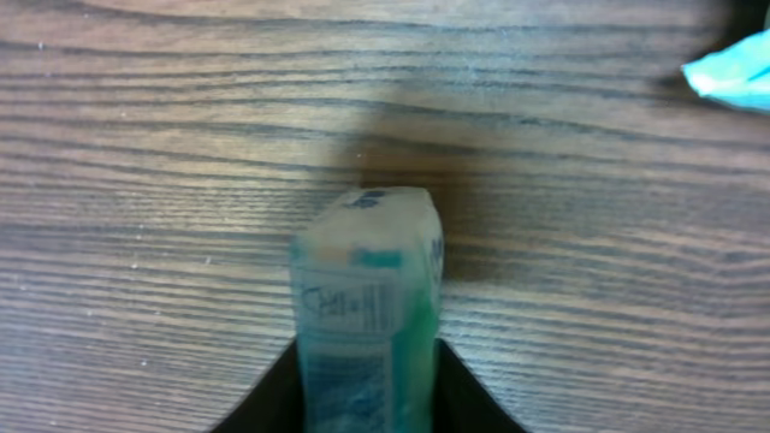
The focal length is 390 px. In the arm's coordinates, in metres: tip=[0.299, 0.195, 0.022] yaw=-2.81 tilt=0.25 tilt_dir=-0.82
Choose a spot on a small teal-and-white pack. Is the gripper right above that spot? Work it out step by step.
Small teal-and-white pack: pixel (366, 289)
Where the gripper would land: (381, 357)
Offset right in the image ≈ 0.000 m
Offset up in the image ≈ 0.027 m
Image right, in the arm's axes = (cos(yaw), sin(yaw)) = (cos(-2.81), sin(-2.81)) = (-0.946, -0.326)
Image up, in the arm's axes = (-sin(yaw), cos(yaw)) = (0.326, -0.946)
Move = offset right * image right + offset up * image up = 0.000 * (-0.946, -0.326) + 0.027 * (0.326, -0.946) = (0.009, -0.026) m
Target = tip + move = (0.299, 0.195) + (0.009, -0.026) = (0.308, 0.169) m
Distance to move = sqrt(0.009^2 + (-0.026)^2) = 0.028 m
Lined up (within 0.02 m)? 0.028 >= 0.02, so no
